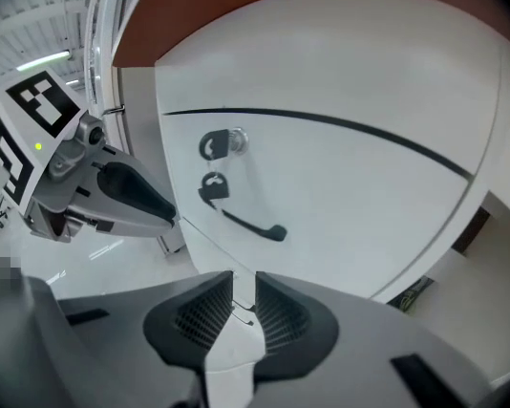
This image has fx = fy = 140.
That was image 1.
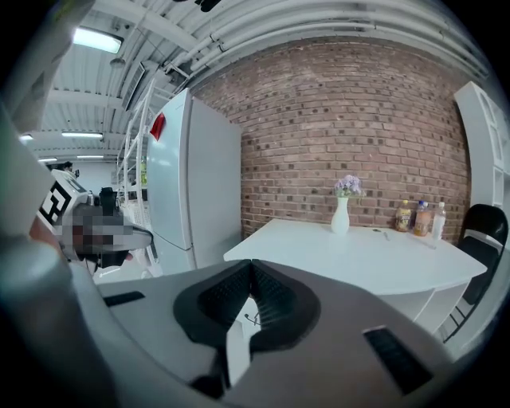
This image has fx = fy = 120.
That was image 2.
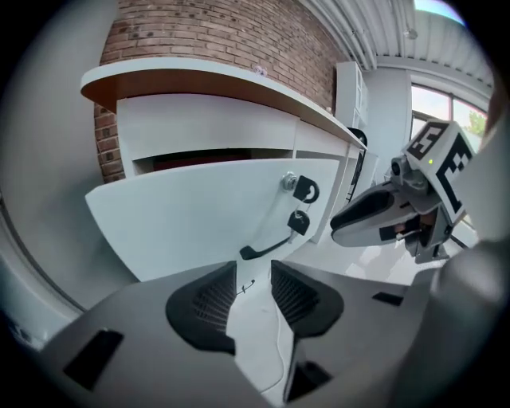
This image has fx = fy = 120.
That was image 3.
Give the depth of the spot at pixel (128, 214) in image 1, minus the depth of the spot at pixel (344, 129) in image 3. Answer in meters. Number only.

-0.164

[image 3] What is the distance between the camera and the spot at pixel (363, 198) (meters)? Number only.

0.143

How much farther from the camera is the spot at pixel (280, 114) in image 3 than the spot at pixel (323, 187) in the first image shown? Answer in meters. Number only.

0.114

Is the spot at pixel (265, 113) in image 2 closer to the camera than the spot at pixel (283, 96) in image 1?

no

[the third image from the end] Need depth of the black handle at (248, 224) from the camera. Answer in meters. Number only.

0.141

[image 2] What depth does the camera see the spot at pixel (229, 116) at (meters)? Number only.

1.027

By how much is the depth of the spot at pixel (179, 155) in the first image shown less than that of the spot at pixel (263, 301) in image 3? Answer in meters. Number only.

0.297

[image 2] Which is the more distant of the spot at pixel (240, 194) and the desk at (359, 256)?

spot at pixel (240, 194)

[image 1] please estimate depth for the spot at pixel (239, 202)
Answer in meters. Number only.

0.141

